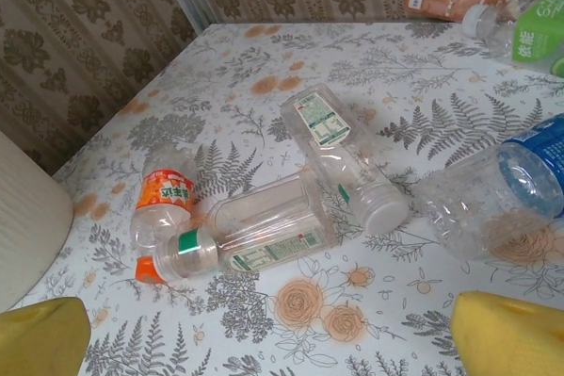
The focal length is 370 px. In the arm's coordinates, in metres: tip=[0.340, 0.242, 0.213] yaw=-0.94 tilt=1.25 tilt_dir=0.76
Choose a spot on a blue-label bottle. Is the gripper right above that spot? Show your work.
Blue-label bottle: pixel (503, 187)
Spot straight below the gripper: below the picture
Gap right in the picture ≈ 0.113 m
Gap up in the picture ≈ 0.118 m
Picture right, in the arm's axes = (cos(yaw), sin(yaw)) = (cos(-0.94), sin(-0.94)) = (0.590, -0.808)
Picture up, in the arm's axes = (-sin(yaw), cos(yaw)) = (0.808, 0.590)
Move = gap right × picture right + gap up × picture up = 0.113 × (0.590, -0.808) + 0.118 × (0.808, 0.590) = (0.162, -0.022) m
Goal = tip + move = (0.340, 0.242) + (0.162, -0.022) = (0.502, 0.220) m
Distance to move = √(0.162² + (-0.022)²) = 0.163 m
Lined up (within 0.02 m)? 0.163 ≥ 0.02, so no
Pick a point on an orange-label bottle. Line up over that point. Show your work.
Orange-label bottle: pixel (164, 205)
Spot straight below the gripper: below the picture
Gap right in the picture ≈ -0.167 m
Gap up in the picture ≈ 0.202 m
Picture right, in the arm's axes = (cos(yaw), sin(yaw)) = (cos(-0.94), sin(-0.94)) = (0.590, -0.808)
Picture up, in the arm's axes = (-sin(yaw), cos(yaw)) = (0.808, 0.590)
Move = gap right × picture right + gap up × picture up = -0.167 × (0.590, -0.808) + 0.202 × (0.808, 0.590) = (0.065, 0.254) m
Goal = tip + move = (0.340, 0.242) + (0.065, 0.254) = (0.405, 0.496) m
Distance to move = √(0.065² + 0.254²) = 0.262 m
Lined up already (within 0.02 m)? 0.262 ≥ 0.02, so no
